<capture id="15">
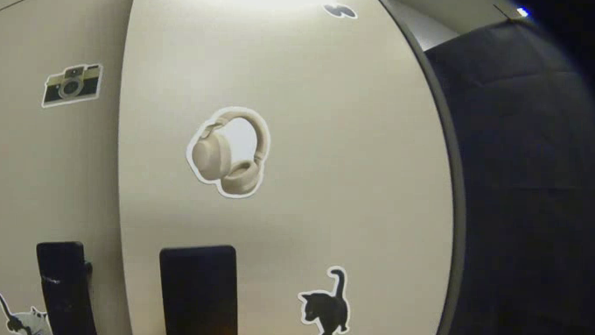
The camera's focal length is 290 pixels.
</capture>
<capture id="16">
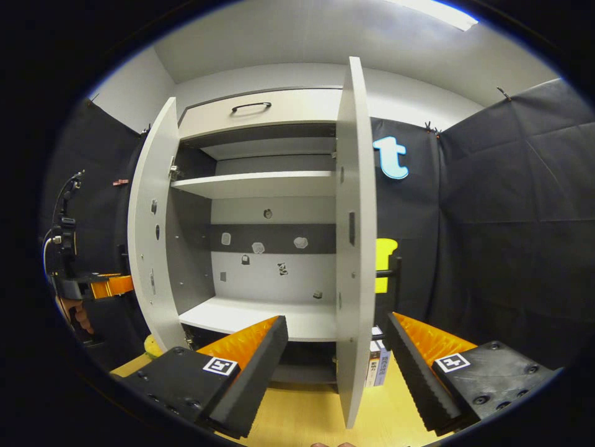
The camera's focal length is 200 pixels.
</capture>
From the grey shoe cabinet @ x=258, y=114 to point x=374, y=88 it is 1088 mm.
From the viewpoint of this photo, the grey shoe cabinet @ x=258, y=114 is 443 mm away.
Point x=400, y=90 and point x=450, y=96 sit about 569 mm from each other.
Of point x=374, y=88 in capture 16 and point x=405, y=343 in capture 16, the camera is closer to point x=405, y=343 in capture 16.
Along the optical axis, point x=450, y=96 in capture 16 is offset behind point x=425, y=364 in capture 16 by 907 mm.
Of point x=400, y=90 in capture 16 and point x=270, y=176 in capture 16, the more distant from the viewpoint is point x=400, y=90 in capture 16.
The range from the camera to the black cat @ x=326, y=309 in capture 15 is 148 mm.
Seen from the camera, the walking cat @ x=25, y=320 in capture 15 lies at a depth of 105 mm.
